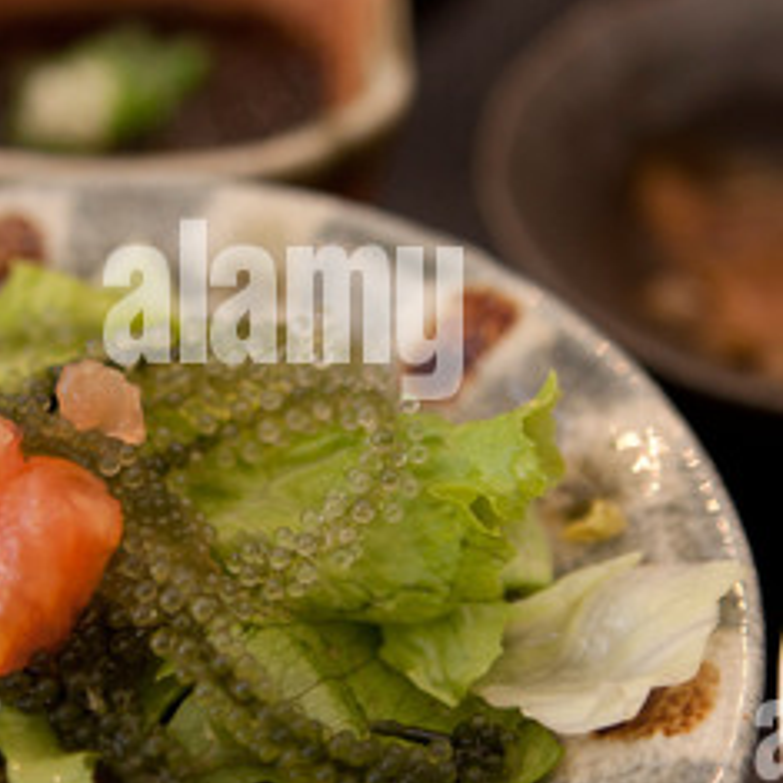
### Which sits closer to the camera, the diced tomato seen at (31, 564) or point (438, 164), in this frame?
diced tomato seen at (31, 564)

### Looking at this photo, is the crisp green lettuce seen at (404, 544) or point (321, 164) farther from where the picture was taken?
point (321, 164)

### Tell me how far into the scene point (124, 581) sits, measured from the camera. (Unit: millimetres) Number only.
328

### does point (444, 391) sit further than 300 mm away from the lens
Yes

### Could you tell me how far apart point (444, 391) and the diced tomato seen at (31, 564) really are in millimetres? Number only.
71

